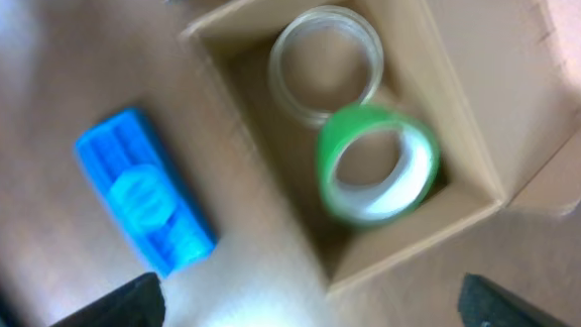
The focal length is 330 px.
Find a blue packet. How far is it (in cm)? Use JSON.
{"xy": [128, 169], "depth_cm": 28.0}
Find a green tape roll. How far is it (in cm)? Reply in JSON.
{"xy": [365, 205], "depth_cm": 27.7}
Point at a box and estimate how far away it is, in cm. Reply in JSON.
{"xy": [509, 65], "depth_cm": 23.5}
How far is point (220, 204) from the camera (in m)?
0.31
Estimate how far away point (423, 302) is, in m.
0.34
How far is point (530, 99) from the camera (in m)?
0.24
